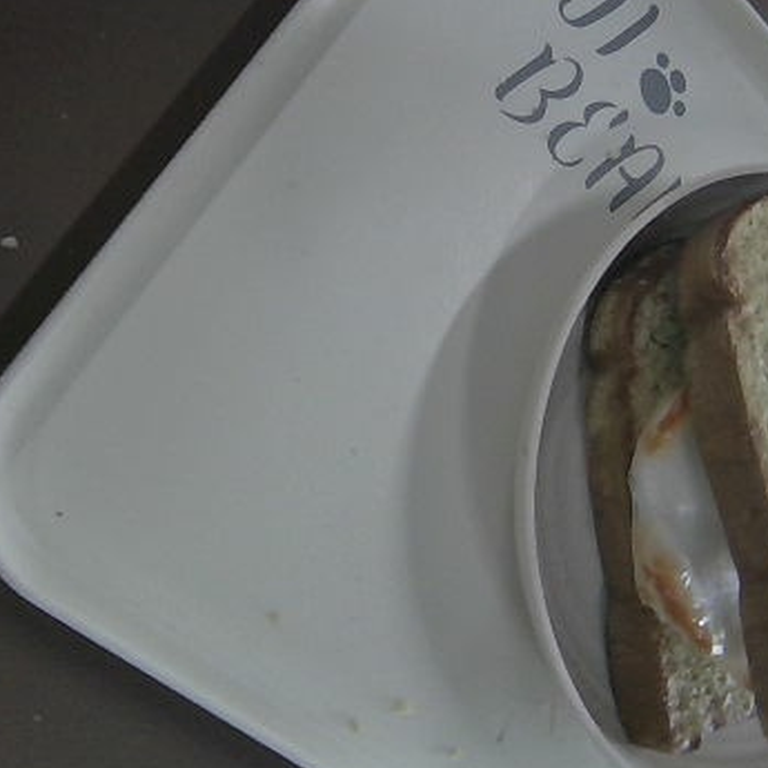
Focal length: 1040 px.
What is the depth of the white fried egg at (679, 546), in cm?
28.6
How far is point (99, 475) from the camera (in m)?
0.247
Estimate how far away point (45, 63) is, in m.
0.248
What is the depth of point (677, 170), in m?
0.335
